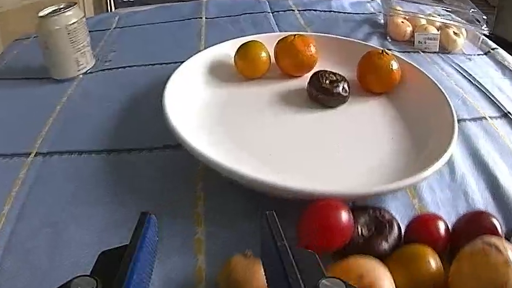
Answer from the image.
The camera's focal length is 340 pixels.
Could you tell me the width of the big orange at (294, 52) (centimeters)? 4.6cm
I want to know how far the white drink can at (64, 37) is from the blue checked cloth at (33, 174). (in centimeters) 18.5cm
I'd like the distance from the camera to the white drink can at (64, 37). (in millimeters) 370mm
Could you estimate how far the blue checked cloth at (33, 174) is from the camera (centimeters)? 26.6cm
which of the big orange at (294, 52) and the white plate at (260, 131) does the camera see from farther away The big orange
